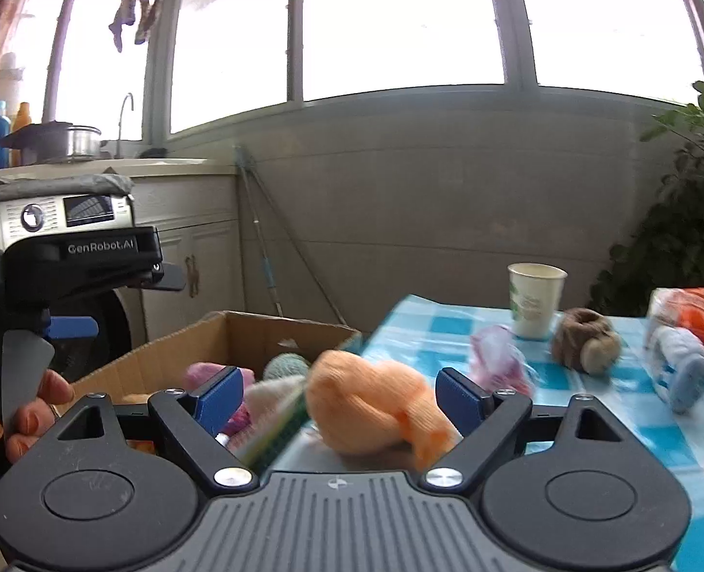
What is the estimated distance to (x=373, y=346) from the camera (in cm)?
41.4

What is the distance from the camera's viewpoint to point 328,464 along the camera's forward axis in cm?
23.0

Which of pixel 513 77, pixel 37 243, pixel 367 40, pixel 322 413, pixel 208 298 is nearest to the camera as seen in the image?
pixel 37 243

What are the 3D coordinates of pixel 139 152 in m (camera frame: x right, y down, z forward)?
(-1.004, -0.636, 1.417)

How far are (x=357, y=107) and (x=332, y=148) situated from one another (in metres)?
0.160

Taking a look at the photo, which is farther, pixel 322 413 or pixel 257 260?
pixel 257 260

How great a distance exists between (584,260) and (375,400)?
2.985 ft

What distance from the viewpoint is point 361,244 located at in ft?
3.813

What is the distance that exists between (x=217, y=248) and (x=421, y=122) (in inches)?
32.20

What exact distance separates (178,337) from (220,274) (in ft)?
2.865

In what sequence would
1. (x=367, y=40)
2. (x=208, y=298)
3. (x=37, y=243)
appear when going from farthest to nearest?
(x=208, y=298) → (x=367, y=40) → (x=37, y=243)

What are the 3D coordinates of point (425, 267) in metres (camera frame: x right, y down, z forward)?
(0.223, -0.058, 1.087)

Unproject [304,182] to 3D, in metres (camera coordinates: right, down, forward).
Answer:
(-0.161, -0.356, 1.199)

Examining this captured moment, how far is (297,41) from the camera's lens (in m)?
1.087

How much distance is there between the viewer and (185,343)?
1.469 ft

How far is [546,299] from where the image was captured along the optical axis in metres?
0.390

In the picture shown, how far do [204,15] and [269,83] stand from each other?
643 mm

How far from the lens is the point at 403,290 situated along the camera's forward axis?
113.4 cm

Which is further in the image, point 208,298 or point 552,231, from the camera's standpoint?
point 208,298

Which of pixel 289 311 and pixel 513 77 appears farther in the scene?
pixel 289 311

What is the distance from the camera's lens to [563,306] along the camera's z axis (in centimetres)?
92.1

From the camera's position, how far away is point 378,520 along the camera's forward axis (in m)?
0.047

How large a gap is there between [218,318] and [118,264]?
35.9cm
